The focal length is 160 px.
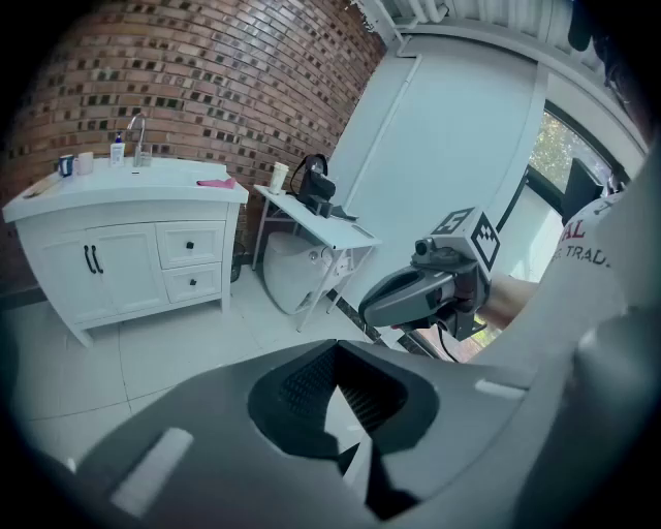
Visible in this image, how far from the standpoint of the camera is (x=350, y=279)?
1.33 meters

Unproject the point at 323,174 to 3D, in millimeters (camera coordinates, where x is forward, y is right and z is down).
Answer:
(1072, -59, -639)

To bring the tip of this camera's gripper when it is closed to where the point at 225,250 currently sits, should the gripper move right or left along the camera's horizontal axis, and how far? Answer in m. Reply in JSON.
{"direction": "left", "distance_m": 0.529}

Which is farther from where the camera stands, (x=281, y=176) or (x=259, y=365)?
(x=281, y=176)

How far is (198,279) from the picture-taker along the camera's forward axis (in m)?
0.63

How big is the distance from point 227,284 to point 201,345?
0.37 meters

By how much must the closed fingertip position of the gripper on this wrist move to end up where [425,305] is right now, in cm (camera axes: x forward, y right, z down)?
(2.8, 8.4, -0.9)

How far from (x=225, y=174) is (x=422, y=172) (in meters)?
1.38

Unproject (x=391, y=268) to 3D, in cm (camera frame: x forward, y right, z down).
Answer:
(116.7, 46.7, 6.2)

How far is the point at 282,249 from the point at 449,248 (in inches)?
40.82

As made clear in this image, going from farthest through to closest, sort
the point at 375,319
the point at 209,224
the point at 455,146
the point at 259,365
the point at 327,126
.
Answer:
the point at 327,126
the point at 455,146
the point at 209,224
the point at 375,319
the point at 259,365

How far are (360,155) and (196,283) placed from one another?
1.56m

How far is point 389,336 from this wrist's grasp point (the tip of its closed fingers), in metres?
1.31

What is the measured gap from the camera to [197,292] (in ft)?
2.14

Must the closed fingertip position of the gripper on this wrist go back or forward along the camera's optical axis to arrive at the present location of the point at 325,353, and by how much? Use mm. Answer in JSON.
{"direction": "back", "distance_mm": 24}

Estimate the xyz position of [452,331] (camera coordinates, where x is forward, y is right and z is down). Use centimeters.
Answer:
(16.0, 15.5, 9.1)

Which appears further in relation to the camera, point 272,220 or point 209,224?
point 272,220

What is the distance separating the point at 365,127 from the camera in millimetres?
1209

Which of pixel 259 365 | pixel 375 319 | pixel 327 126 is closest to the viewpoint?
pixel 259 365

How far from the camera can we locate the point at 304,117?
3.389 ft

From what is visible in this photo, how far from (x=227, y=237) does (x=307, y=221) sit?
0.40 meters

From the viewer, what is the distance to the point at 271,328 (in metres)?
0.93

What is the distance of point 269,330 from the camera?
35.83 inches

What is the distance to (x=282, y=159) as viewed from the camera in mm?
1176

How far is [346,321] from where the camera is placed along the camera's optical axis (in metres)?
1.28

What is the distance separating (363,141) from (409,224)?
912 millimetres
